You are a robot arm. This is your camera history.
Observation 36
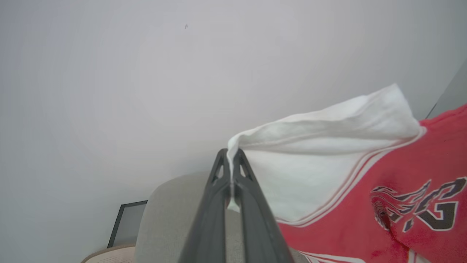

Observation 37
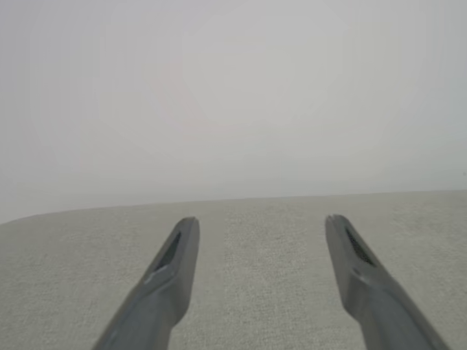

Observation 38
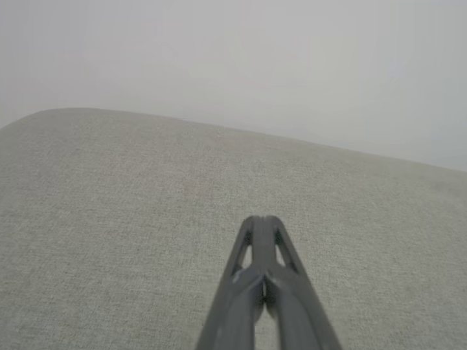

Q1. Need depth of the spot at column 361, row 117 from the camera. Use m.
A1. The camera is 0.645 m from the spot at column 361, row 117.

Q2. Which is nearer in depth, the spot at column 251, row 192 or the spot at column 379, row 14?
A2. Looks like the spot at column 251, row 192.

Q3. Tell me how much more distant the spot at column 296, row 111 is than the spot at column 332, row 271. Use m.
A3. About 0.394 m.

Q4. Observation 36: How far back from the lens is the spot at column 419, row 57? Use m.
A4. Somewhere near 0.446 m.

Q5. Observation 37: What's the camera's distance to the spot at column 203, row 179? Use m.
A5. 0.634 m.

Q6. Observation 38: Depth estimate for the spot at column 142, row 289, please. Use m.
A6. Roughly 0.225 m from the viewpoint.

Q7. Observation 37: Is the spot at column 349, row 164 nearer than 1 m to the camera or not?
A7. yes

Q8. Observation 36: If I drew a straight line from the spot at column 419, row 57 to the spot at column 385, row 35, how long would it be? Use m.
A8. Around 0.140 m.

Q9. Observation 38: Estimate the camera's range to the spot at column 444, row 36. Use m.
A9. 0.547 m or so.

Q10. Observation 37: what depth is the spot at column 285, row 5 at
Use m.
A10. 0.503 m from the camera.

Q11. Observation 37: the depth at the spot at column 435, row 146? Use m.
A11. Approximately 0.658 m.

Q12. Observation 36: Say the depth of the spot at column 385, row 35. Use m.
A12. The spot at column 385, row 35 sits about 0.412 m away.

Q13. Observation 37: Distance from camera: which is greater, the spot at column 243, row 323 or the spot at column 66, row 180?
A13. The spot at column 66, row 180 is further away.

